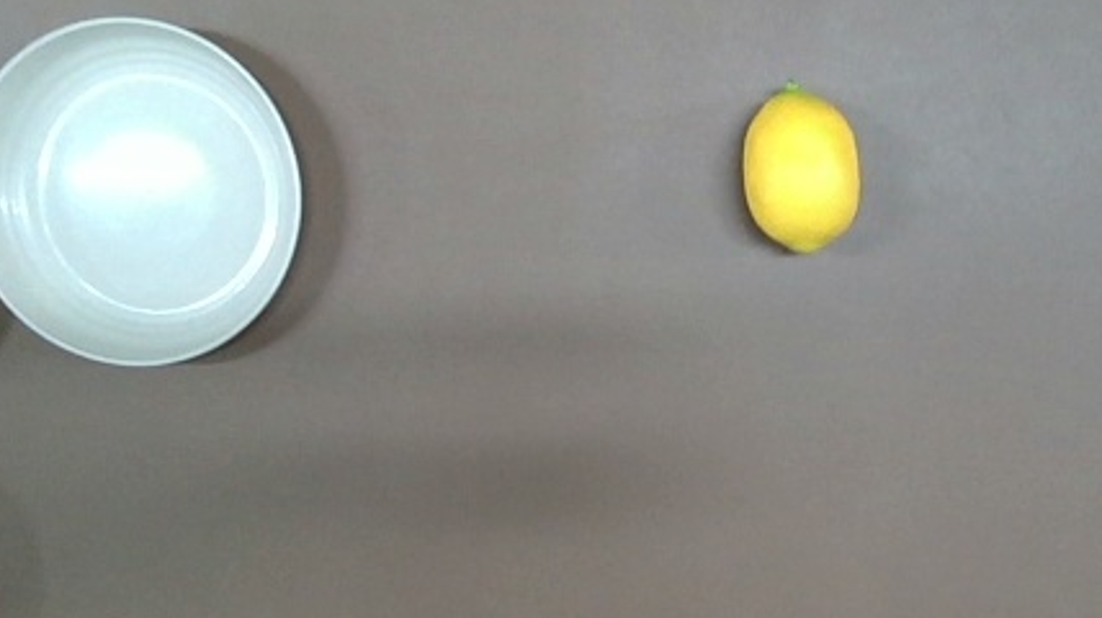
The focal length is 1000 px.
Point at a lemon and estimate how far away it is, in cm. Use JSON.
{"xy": [799, 166], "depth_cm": 51.4}
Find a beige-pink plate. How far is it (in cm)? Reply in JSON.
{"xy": [135, 194], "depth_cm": 57.4}
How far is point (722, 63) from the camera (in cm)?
56.4
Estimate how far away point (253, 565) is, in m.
0.606
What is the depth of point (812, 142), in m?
0.513
